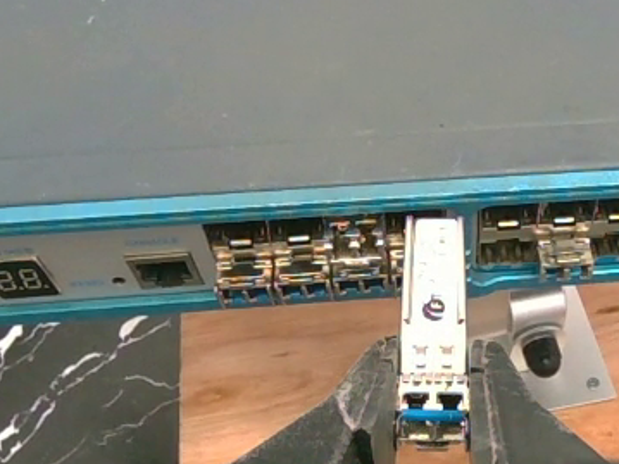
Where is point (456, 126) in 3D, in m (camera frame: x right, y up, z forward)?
(0.036, 0.026, 0.183)

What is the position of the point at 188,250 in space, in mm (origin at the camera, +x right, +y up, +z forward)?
(-28, -5, 194)

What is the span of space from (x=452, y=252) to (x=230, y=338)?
0.37 metres

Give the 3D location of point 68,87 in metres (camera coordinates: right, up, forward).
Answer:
(-0.060, 0.037, 0.211)

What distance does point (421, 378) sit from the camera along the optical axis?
0.446 ft

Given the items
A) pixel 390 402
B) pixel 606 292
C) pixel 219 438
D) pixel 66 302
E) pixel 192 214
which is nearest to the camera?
pixel 390 402

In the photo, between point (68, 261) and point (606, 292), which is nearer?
point (68, 261)

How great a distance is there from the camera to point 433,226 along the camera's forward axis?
15.8 cm

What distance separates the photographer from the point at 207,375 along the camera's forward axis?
1.623 feet

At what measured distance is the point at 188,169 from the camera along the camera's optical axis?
18.5 cm

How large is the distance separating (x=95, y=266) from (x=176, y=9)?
0.08m

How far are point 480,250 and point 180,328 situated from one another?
37.2 cm

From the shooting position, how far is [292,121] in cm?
19.2

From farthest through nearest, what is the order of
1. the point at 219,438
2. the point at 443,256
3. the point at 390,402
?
the point at 219,438 → the point at 443,256 → the point at 390,402

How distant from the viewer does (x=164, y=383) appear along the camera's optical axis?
50.8 cm

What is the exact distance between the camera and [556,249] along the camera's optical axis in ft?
0.59

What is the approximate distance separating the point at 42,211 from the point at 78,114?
0.105 ft

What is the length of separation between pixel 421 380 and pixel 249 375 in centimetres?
36.4

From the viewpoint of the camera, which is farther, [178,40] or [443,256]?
[178,40]

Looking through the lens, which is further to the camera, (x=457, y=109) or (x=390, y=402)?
(x=457, y=109)

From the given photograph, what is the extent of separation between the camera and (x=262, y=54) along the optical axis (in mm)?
210

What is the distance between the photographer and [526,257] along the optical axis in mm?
192

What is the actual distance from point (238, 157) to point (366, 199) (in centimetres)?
3.3
